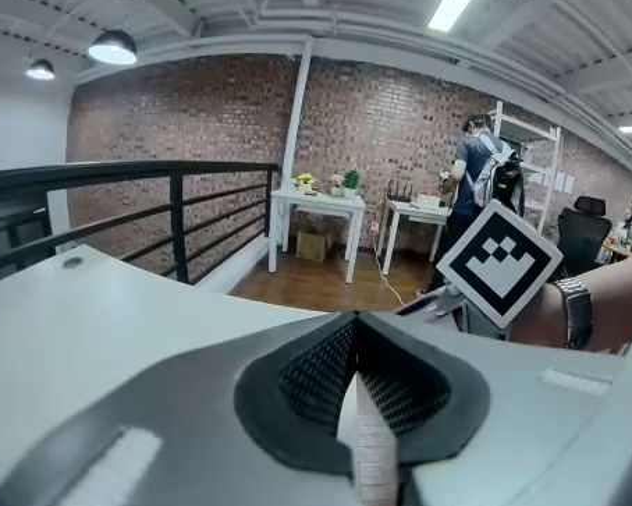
pixel column 183, row 99 distance from lens = 2.43 m.
person (x, y) = column 475, row 169
dist pixel column 203, row 190 to pixel column 188, row 127 = 0.95 m.
